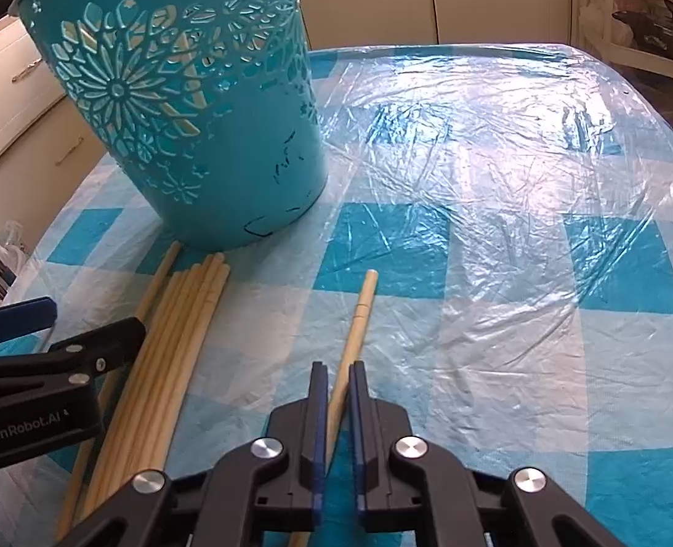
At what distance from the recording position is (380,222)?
7.01 inches

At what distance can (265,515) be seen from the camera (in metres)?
0.065

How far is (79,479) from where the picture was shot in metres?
0.116

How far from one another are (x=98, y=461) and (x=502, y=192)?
0.223m

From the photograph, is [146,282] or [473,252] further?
[146,282]

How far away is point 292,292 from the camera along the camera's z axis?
0.529 feet

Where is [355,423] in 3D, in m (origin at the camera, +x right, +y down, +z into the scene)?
(0.005, 0.038, 0.092)

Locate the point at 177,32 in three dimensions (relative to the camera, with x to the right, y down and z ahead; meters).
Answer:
(-0.053, -0.081, 0.101)

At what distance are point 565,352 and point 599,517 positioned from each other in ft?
0.200

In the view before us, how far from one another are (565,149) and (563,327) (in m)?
0.124

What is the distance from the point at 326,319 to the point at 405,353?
35mm

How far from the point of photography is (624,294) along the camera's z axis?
122 millimetres

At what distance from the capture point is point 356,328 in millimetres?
142

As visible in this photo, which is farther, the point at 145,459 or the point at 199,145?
the point at 199,145

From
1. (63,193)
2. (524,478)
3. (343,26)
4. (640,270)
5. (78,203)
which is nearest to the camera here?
(524,478)

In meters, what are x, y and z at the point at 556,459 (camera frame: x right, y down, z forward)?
(0.069, 0.058, 0.093)

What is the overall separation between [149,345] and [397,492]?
12.9cm

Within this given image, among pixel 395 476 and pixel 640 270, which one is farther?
pixel 640 270

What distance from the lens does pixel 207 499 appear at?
0.200ft

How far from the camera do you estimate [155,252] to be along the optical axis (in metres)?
0.202

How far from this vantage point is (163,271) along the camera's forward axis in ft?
0.606

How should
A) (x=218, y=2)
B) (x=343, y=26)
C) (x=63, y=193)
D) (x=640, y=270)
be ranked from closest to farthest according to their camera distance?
(x=218, y=2) → (x=640, y=270) → (x=343, y=26) → (x=63, y=193)

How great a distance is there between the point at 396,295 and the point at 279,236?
69 millimetres
